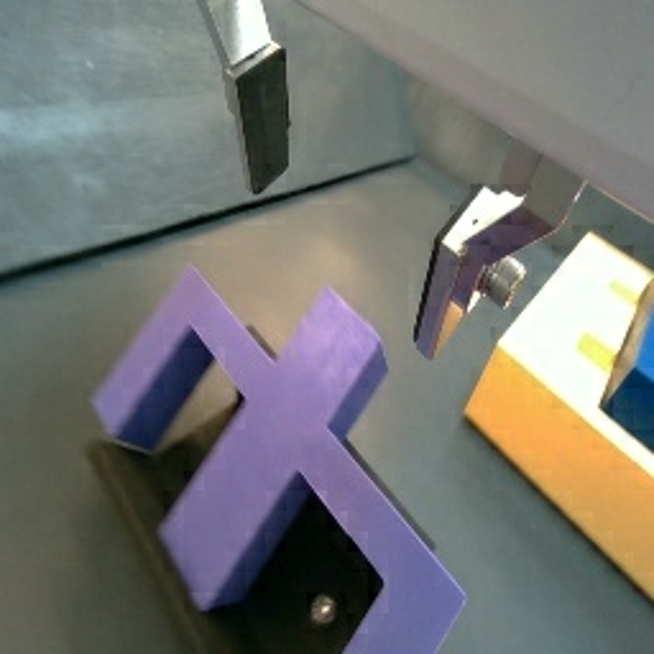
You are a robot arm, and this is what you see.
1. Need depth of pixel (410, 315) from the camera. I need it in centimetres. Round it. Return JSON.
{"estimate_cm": 34}
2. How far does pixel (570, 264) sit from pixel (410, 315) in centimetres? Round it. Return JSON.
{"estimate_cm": 15}
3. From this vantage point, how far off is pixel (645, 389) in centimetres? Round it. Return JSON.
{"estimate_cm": 21}
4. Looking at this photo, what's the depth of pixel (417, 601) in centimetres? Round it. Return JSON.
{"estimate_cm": 13}
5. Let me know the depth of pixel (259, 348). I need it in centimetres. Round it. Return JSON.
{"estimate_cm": 17}
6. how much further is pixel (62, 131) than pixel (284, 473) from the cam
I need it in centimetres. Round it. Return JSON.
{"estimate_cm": 13}
